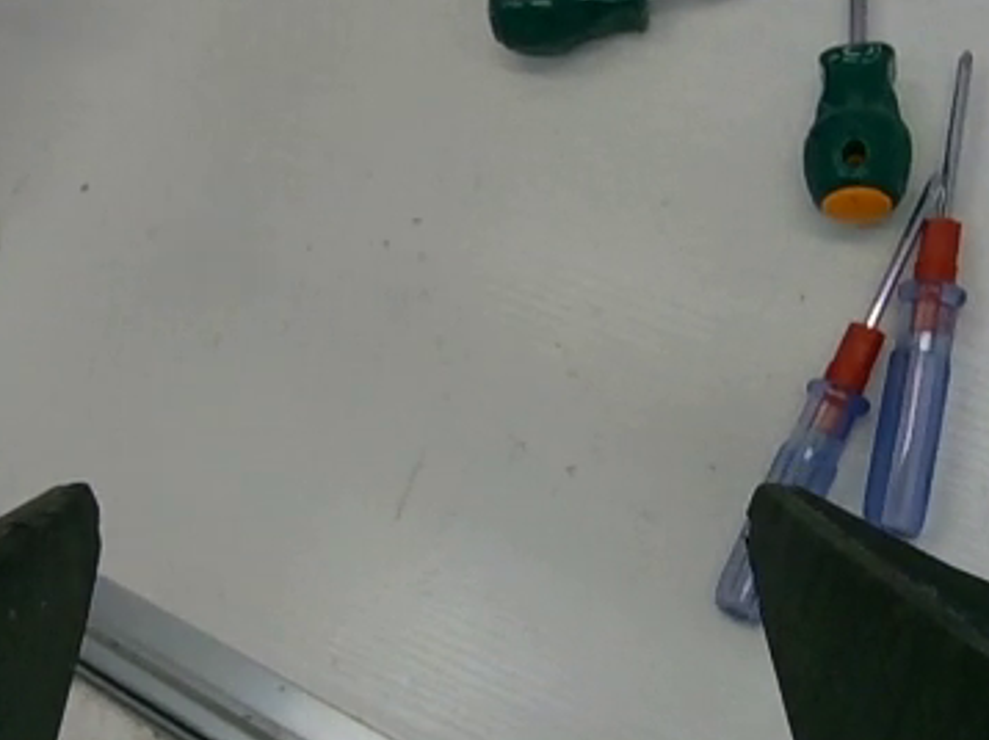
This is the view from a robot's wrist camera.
Toward which side of the image, left or right, must the flat-blade screwdriver at (918, 379) move to be horizontally centred? -> left
Which sideways direction should the gripper take to line up with the thin shaft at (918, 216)? -> right
Does steering the gripper right carry it away from the green screwdriver at (855, 147)? Write 1 for yes and 0 for no. -> 0
In the picture, does the path from the flat-blade screwdriver at (918, 379) to the thin shaft go down or up? -> up
